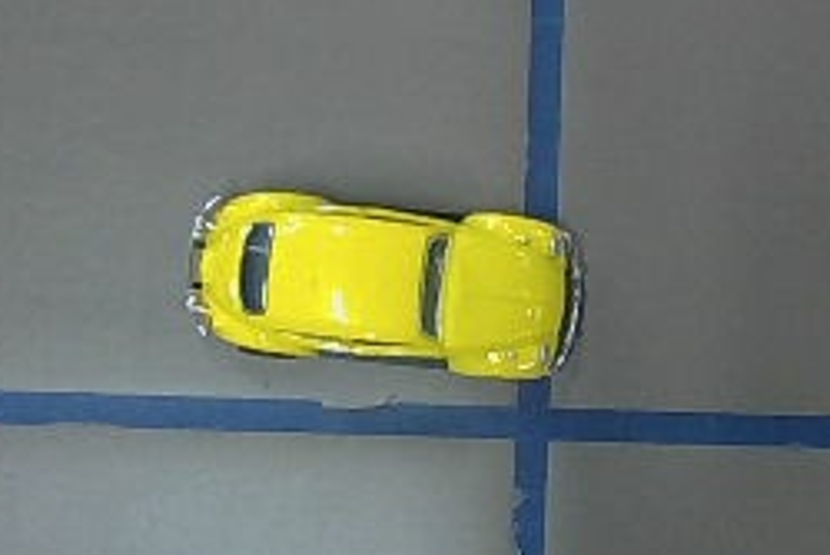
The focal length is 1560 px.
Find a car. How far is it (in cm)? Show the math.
Position in the image: (297, 274)
Edge pixels: (190, 263), (579, 304)
Size in pixels = √((579 - 190)² + (304 - 263)²) = 391 px
Actual size ≈ 11.2 cm
Depth = focal length · actual size / size in pixels = 1560 · 11.2 / 391 = 44.7 cm
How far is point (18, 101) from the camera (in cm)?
45.2
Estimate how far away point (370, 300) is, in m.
0.435
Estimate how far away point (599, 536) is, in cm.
47.2
